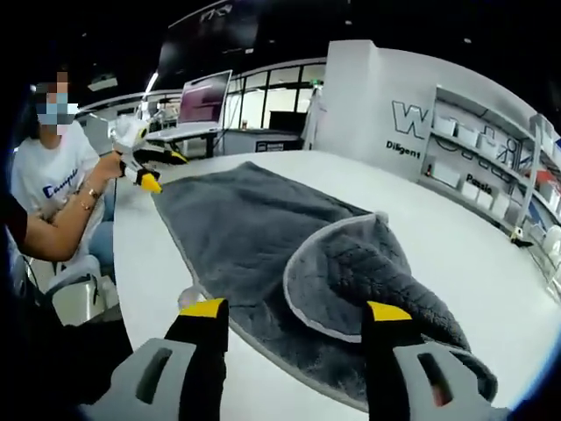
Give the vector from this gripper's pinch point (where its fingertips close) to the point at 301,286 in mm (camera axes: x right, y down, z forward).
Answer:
(0, 12, 48)

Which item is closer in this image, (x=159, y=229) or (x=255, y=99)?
(x=159, y=229)

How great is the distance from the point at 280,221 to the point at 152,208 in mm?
263

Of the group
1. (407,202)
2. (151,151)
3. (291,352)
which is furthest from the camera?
(407,202)

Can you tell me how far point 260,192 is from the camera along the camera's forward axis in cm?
39.3

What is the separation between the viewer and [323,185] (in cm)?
52.9

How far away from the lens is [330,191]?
0.49 m

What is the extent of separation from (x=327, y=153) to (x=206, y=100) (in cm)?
82.7

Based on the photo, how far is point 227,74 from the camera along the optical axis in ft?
1.73

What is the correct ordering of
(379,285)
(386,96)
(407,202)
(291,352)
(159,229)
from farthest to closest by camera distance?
(386,96) > (407,202) > (159,229) > (379,285) > (291,352)

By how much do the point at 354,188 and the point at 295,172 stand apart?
20.4 centimetres

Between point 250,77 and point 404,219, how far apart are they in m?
5.31

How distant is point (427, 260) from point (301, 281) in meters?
0.25

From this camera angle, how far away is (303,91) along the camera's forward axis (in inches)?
124.66

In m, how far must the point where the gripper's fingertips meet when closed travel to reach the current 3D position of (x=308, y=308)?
0.04

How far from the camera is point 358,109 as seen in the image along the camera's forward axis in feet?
7.11

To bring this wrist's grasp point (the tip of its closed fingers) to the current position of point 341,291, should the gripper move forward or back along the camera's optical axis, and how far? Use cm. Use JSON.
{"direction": "forward", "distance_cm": 4.7}

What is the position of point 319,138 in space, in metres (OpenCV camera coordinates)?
(0.458, -1.234, 2.638)

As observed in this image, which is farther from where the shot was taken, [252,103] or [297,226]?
[252,103]

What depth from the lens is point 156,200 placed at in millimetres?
326

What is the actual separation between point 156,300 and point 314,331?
0.16 m

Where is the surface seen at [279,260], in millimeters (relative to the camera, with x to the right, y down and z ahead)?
(-12, 50, 220)

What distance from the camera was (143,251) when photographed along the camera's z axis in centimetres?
19.8

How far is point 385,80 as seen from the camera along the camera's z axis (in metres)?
1.85

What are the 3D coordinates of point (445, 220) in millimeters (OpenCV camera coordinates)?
(514, 6, 452)

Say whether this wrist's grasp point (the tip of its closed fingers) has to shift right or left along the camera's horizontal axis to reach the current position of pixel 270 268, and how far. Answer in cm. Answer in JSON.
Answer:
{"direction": "left", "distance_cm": 3.3}

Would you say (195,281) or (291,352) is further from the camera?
(195,281)
